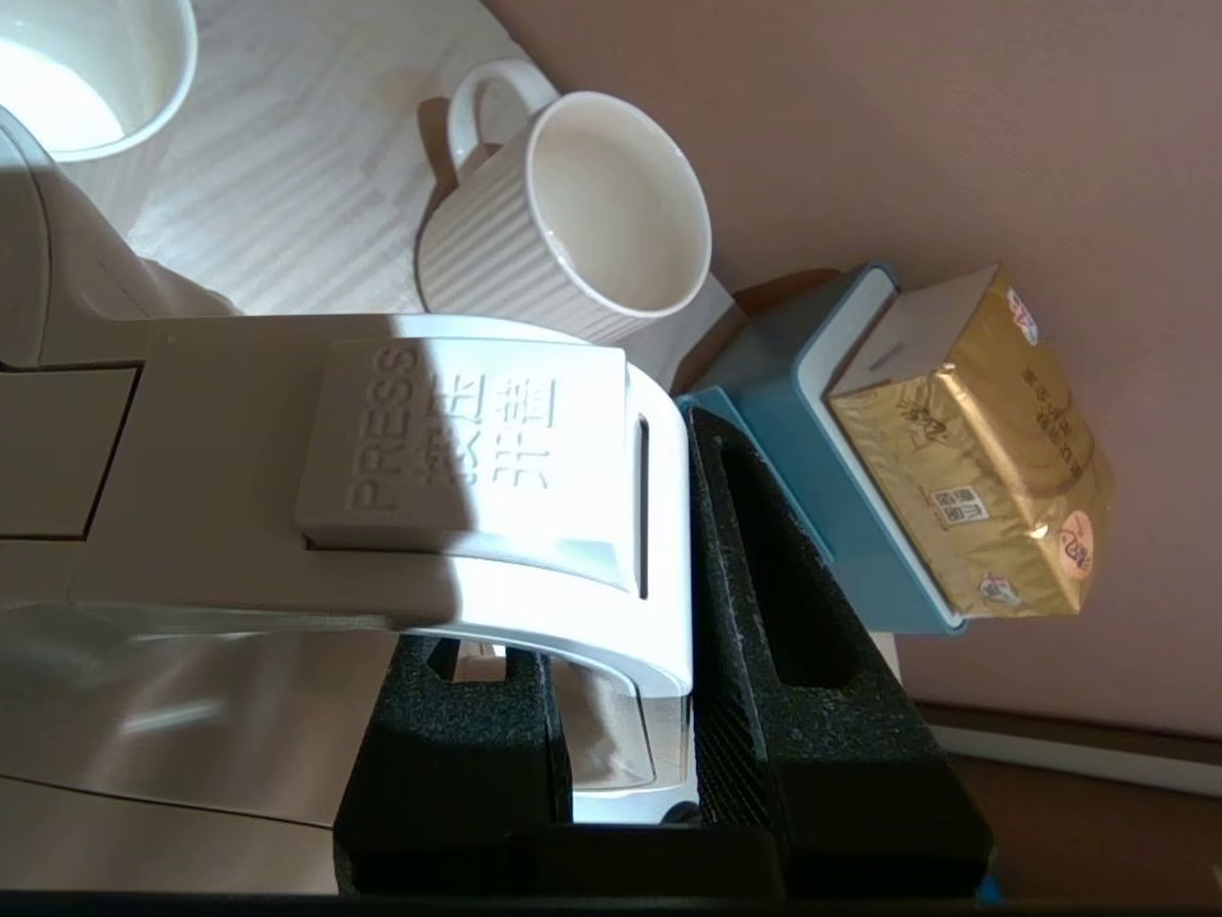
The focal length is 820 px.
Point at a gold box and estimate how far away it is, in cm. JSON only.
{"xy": [948, 396], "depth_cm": 34.1}
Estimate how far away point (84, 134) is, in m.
0.296
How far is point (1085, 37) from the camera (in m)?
0.302
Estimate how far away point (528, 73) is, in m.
0.351
